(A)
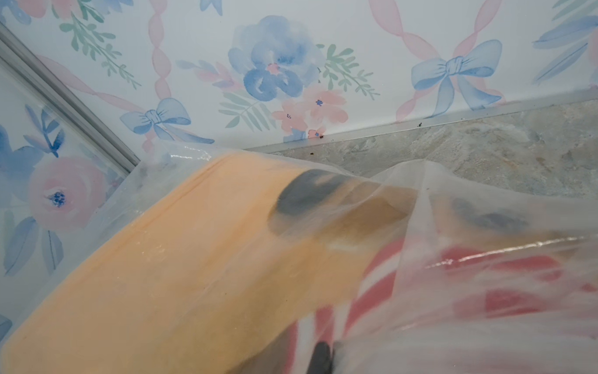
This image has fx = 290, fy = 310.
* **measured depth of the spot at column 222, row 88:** 551 mm
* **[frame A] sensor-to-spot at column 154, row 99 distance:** 586 mm
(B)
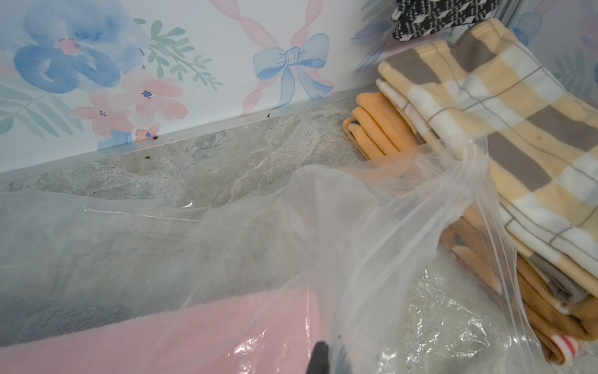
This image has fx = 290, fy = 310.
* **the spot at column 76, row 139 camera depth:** 478 mm
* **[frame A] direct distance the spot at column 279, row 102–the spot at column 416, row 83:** 250 mm
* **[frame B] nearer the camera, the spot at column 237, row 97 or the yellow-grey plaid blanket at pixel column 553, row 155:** the yellow-grey plaid blanket at pixel column 553, row 155
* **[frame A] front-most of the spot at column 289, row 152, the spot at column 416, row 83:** the spot at column 416, row 83
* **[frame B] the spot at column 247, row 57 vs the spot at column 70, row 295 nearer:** the spot at column 70, row 295
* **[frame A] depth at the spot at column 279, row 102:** 557 mm
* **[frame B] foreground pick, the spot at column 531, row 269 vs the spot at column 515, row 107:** the spot at column 531, row 269
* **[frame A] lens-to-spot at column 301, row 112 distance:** 568 mm
